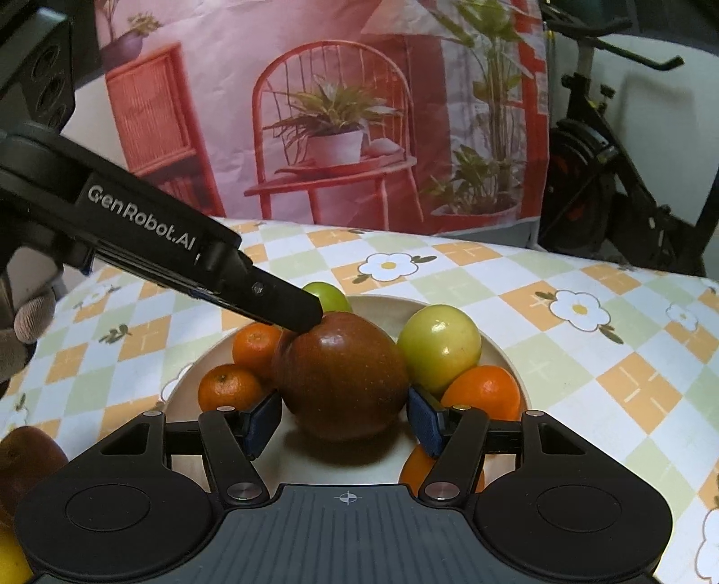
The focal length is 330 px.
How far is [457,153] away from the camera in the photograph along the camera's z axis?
84.5 cm

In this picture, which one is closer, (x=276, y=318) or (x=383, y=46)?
(x=276, y=318)

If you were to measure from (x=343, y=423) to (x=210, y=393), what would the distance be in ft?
0.282

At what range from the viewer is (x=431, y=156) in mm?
834

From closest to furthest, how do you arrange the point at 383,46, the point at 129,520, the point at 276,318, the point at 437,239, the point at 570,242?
1. the point at 129,520
2. the point at 276,318
3. the point at 437,239
4. the point at 383,46
5. the point at 570,242

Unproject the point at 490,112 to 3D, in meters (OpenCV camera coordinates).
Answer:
(0.423, -0.588, 0.781)

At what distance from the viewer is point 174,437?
0.271 ft

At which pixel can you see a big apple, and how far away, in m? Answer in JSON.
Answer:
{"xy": [344, 373], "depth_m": 0.121}

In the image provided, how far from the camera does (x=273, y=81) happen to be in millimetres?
633

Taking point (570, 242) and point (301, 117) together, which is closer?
point (301, 117)

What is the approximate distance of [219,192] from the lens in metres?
0.753

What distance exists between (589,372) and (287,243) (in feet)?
1.110

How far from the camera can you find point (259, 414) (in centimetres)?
10.8

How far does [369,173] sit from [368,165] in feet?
0.074

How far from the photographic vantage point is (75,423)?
0.643ft

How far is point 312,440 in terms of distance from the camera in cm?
17.0

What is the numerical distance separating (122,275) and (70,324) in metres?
0.113

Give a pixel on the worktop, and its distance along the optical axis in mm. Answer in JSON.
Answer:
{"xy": [584, 342], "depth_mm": 195}

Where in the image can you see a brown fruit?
[25,467]

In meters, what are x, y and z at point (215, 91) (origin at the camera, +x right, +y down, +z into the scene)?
(-0.300, -0.516, 0.608)
